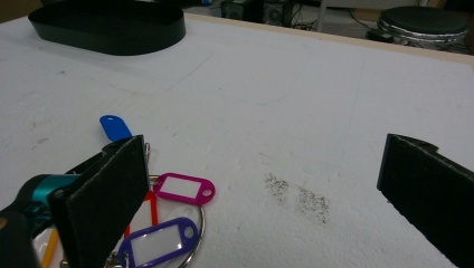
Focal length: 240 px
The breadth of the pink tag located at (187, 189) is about 2.1 cm.
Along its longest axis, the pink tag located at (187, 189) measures 4.7 cm.
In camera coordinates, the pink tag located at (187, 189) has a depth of 18.4 cm.
